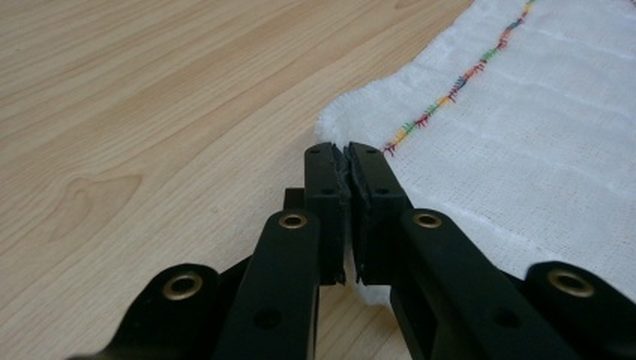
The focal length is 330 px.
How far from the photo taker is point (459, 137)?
0.151 metres

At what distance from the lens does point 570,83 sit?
6.84 inches

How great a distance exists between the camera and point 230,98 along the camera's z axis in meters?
0.158

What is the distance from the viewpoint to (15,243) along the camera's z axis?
119mm

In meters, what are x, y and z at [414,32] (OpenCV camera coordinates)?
(0.057, -0.087, 0.191)

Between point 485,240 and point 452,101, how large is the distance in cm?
7.7

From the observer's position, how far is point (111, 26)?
0.177m

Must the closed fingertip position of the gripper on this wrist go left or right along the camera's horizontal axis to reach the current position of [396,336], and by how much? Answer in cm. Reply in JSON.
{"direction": "right", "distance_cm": 2.2}

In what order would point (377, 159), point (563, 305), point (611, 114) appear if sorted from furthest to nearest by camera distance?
point (611, 114), point (377, 159), point (563, 305)

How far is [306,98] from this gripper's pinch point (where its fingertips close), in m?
0.065

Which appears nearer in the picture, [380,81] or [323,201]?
[323,201]

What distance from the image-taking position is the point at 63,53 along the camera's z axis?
0.165 metres

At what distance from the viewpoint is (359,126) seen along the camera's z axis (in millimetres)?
145

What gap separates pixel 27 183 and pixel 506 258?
0.186 meters

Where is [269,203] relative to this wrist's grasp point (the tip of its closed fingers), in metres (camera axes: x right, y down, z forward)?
(-0.025, 0.014, 0.025)

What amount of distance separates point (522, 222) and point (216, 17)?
0.611 ft

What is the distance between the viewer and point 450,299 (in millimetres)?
54

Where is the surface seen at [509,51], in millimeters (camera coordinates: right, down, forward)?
(109, -73, 184)

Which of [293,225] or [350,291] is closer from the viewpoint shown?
[293,225]

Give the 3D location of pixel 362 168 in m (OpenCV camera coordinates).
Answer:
(0.013, -0.003, 0.094)

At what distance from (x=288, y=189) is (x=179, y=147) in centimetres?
7.0

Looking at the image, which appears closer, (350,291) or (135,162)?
(350,291)

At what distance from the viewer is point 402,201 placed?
82mm

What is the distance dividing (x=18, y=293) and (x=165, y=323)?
0.098 m

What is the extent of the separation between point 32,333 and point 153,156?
0.073 meters

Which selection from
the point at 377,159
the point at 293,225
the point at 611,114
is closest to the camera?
the point at 293,225

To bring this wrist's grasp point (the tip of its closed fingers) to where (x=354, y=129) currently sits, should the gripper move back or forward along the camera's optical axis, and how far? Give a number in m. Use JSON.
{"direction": "forward", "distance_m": 0.034}
